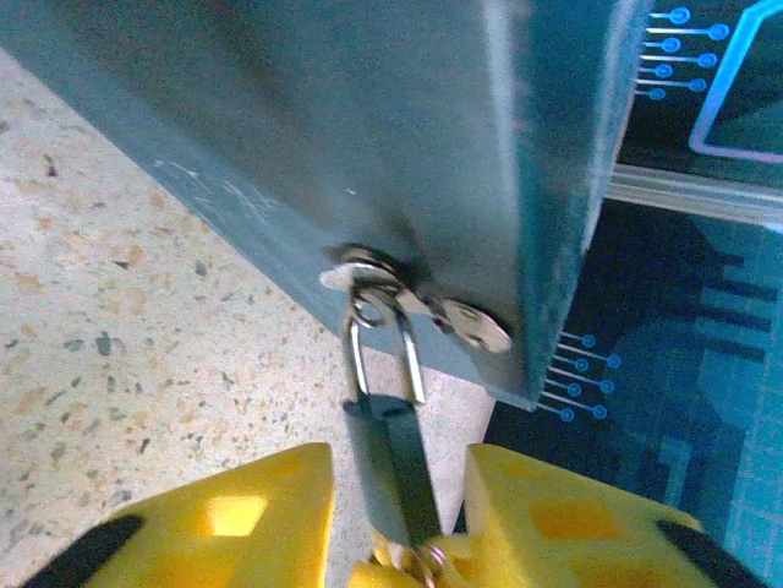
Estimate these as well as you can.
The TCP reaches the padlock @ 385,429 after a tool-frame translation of 0.002 m left, 0.013 m up and 0.003 m back.
